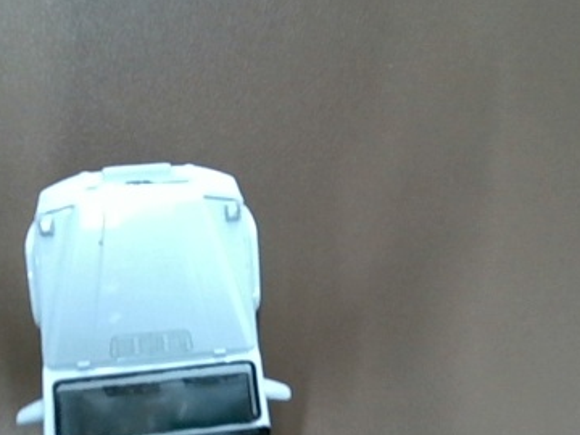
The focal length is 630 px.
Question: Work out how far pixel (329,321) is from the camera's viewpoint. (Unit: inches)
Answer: 6.8 inches

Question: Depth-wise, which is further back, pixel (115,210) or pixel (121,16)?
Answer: Pixel (121,16)

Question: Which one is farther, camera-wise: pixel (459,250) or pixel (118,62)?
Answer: Pixel (459,250)

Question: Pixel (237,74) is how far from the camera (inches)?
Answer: 6.4 inches

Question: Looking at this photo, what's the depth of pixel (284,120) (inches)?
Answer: 6.5 inches

